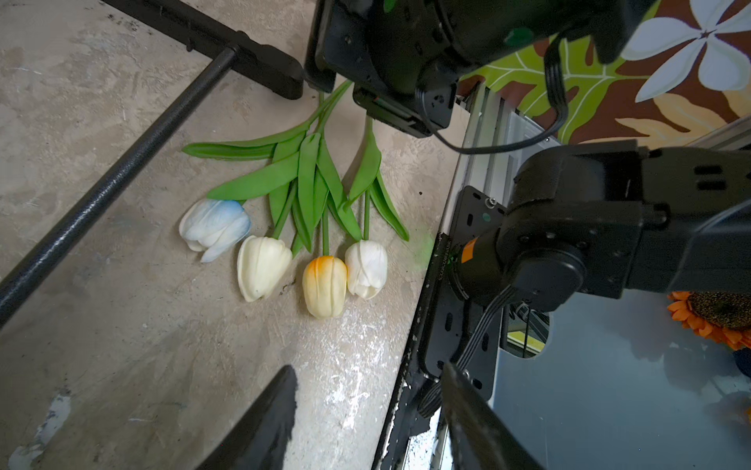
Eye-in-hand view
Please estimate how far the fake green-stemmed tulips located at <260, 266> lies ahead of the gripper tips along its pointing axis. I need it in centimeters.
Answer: 9 cm
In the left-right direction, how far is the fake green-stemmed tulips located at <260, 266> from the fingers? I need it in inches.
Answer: left: 3 in
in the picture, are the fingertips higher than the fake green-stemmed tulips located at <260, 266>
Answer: no
